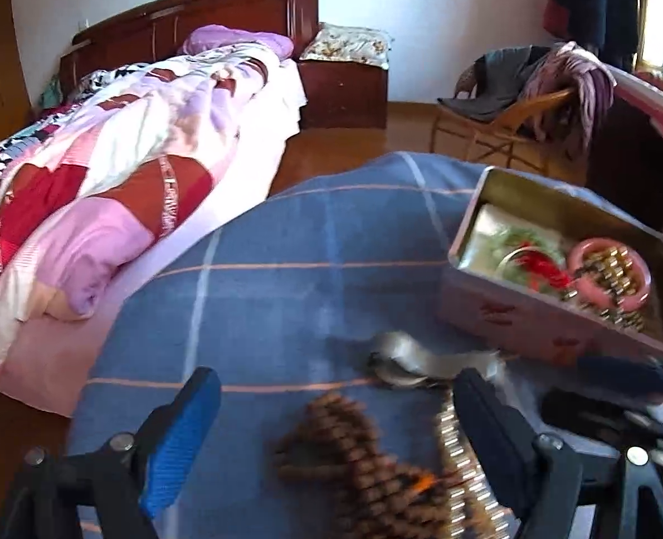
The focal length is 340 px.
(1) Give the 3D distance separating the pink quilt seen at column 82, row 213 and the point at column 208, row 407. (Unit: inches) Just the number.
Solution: 18.0
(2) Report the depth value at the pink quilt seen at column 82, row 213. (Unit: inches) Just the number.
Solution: 15.7
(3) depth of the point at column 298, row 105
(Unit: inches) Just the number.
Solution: 66.2
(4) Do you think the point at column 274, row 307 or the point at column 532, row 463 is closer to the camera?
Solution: point at column 532, row 463
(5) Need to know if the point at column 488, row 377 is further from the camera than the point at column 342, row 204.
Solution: no
